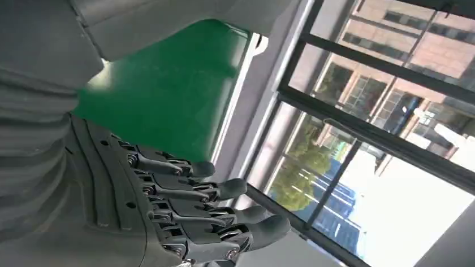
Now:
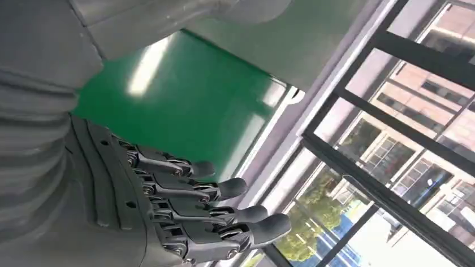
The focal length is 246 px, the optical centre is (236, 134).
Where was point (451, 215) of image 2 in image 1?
[426, 135]
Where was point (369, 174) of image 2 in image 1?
[349, 114]
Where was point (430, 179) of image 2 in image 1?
[404, 107]
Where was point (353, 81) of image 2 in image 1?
[317, 23]
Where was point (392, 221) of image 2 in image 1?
[376, 153]
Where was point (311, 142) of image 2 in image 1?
[288, 95]
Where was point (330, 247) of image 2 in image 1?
[324, 189]
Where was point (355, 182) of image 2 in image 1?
[338, 124]
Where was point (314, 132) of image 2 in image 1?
[289, 84]
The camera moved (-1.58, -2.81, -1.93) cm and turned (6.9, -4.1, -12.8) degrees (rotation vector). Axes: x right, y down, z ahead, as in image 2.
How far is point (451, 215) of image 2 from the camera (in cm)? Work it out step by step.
In image 1: (426, 135)
Lens distortion: small
Corrected for the turn = (426, 135) rotated by (-6.9, 4.1, 12.8) degrees = (451, 213)
Shift in y = 213 - 215 = -2 px, too small to triangulate
Estimated depth: about 189.7 cm
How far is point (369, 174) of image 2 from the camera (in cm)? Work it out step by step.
In image 1: (349, 114)
Lens distortion: small
Corrected for the turn = (349, 114) rotated by (-6.9, 4.1, 12.8) degrees = (370, 172)
Shift in y = 172 - 174 = -2 px, too small to triangulate
Estimated depth: about 217.2 cm
